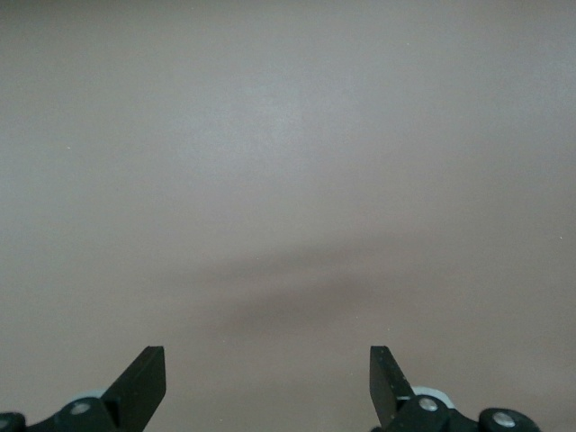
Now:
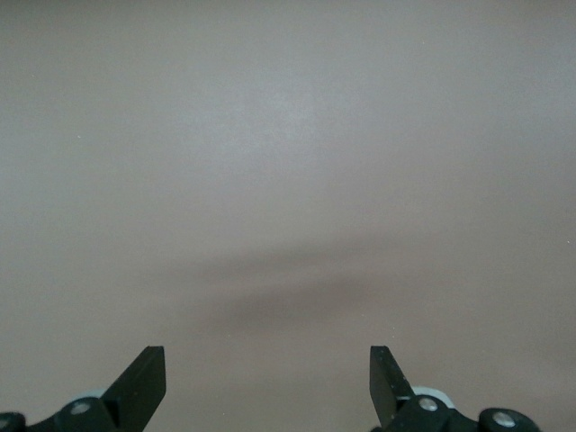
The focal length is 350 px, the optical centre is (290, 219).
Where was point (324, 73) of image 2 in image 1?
[310, 77]
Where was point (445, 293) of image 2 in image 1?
[440, 293]
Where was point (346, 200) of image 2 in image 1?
[336, 202]
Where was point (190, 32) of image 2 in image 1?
[175, 41]
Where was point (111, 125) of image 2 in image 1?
[100, 135]
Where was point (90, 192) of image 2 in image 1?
[81, 202]
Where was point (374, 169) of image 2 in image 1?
[364, 171]
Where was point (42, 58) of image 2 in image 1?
[30, 71]
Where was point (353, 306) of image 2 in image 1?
[347, 308]
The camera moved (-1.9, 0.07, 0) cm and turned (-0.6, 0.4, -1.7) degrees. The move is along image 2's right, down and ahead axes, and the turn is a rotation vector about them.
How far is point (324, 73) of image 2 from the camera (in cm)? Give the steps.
Match in image 1: (310, 77)
Lens distortion: small
With the camera's turn undone = (310, 77) rotated by (0.6, -0.4, 1.7) degrees = (312, 73)
Disparity in x = 312 − 324 = -12 px
Pixels from centre = 312 − 290 = 22 px
Depth = (focal length × move right − pixels from centre × move ahead) ÷ disparity = (350 × (-1.9) − 22 × 0) ÷ (-12) = (-665 − 0) ÷ (-12) = -665 ÷ (-12) = 55.4 cm
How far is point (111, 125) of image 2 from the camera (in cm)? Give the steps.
Match in image 1: (100, 135)
Lens distortion: small
With the camera's turn undone = (100, 135) rotated by (0.6, -0.4, 1.7) degrees = (99, 125)
Disparity in x = 99 − 111 = -12 px
Pixels from centre = 99 − 290 = -191 px
Depth = (focal length × move right − pixels from centre × move ahead) ÷ disparity = (350 × (-1.9) − (-191) × 0) ÷ (-12) = (-665 − 0) ÷ (-12) = -665 ÷ (-12) = 55.4 cm
